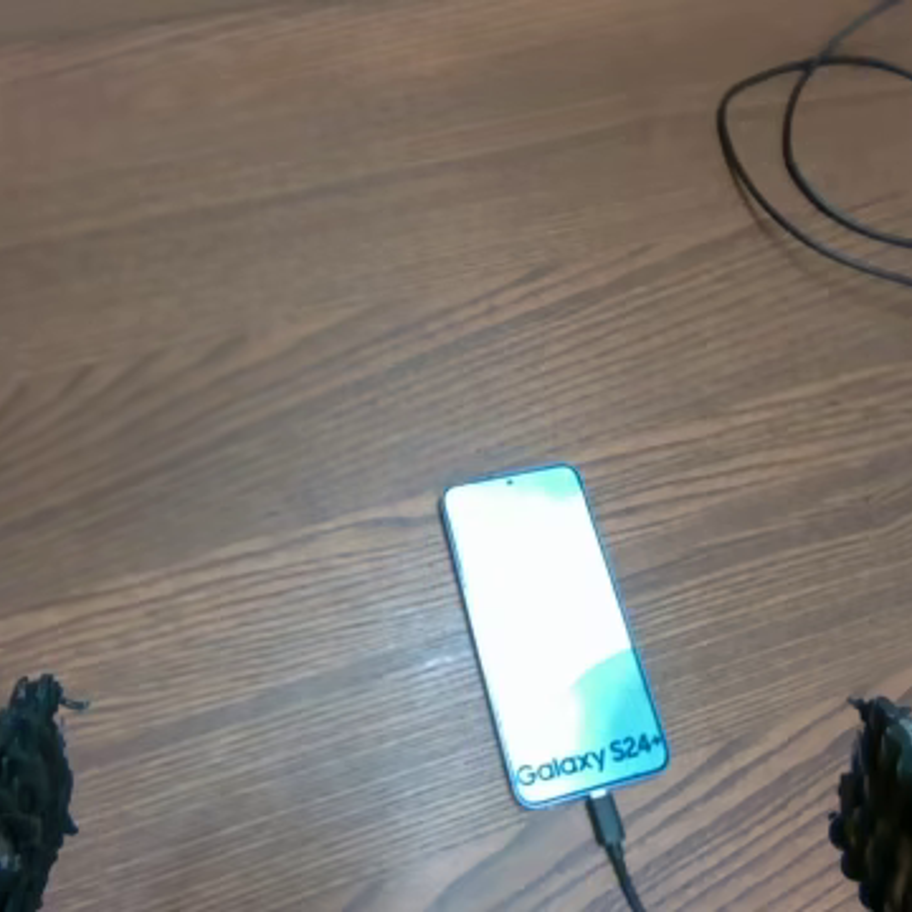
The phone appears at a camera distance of 15.4 in.
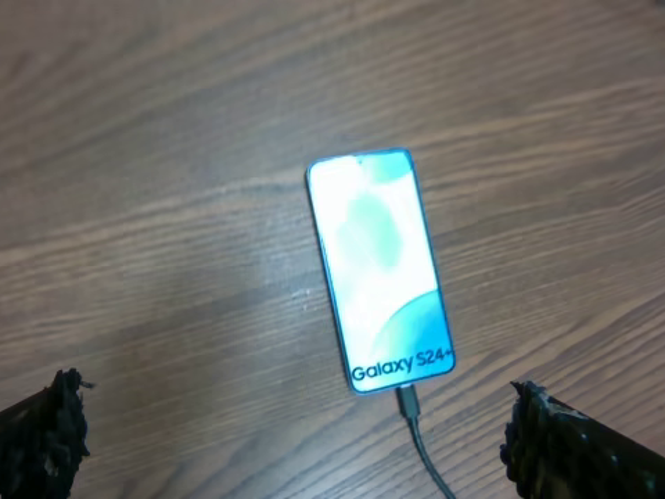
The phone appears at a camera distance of 12.0 in.
